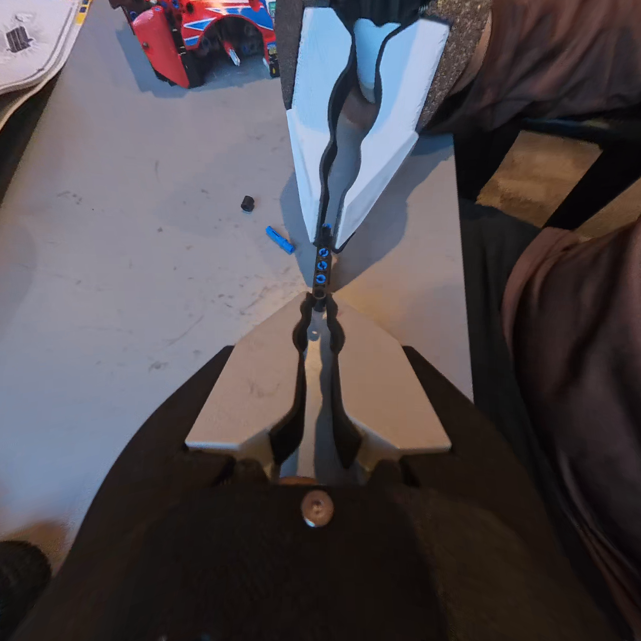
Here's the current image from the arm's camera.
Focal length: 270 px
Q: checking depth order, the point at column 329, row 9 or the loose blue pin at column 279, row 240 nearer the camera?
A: the point at column 329, row 9
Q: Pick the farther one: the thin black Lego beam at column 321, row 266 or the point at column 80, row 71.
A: the point at column 80, row 71
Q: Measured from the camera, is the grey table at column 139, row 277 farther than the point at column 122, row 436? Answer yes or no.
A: yes
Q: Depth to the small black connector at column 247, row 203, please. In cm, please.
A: 19 cm
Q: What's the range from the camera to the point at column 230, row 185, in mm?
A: 200 mm
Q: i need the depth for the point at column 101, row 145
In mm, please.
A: 202 mm
